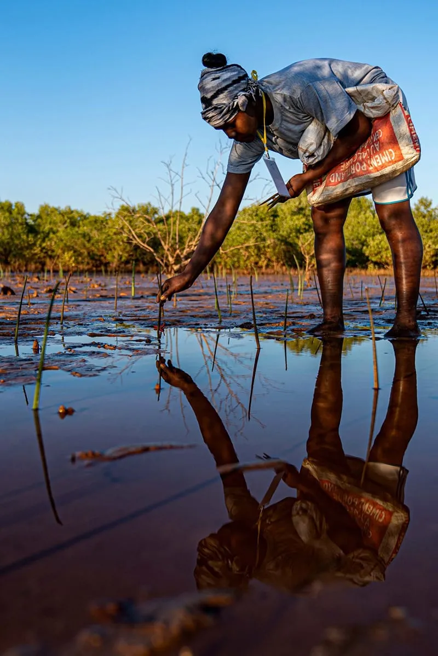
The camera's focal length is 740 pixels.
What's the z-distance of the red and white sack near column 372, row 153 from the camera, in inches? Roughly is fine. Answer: ~110 in
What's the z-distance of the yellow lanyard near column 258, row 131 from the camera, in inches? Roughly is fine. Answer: ~112 in
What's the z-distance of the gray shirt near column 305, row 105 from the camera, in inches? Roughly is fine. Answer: ~105 in
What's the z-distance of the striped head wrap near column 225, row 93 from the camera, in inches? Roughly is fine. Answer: ~102 in
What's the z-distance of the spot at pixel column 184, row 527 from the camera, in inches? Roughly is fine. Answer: ~53 in
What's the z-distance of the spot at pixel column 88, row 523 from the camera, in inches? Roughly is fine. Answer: ~53 in
